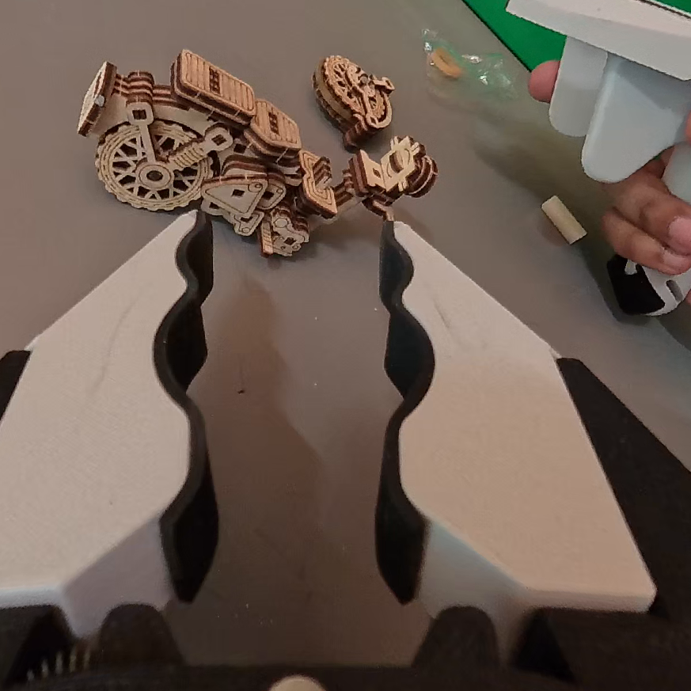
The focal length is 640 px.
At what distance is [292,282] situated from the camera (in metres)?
0.213

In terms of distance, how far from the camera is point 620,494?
77 mm

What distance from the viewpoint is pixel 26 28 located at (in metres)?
0.198

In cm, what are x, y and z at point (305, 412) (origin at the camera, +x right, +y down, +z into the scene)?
(-1.3, 1.8, 19.2)

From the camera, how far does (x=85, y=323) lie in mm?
97

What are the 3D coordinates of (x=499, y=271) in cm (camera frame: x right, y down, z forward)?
(6.6, -3.5, 28.3)

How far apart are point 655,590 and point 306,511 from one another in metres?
0.120

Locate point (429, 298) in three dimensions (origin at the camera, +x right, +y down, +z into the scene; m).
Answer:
(0.014, -0.009, 0.107)

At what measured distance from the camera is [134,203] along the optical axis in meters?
0.186

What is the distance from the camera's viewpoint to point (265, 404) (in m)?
0.186

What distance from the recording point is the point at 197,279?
10.8cm

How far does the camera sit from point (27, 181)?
174mm

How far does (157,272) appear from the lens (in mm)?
109
